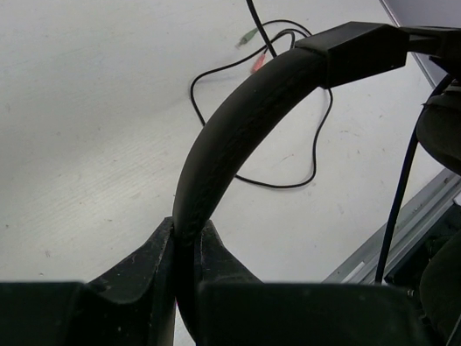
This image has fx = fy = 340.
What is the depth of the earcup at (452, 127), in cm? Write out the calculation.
Physical size: about 2.7 cm
Edge pixels: (452, 91), (452, 170)
Size in the image = 170 - 91 = 79 px
Depth = focal length * physical size / size in the image = 340 * 2.7 / 79 = 11.6 cm
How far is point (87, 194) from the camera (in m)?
0.35
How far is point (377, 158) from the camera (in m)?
0.51
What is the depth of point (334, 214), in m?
0.46
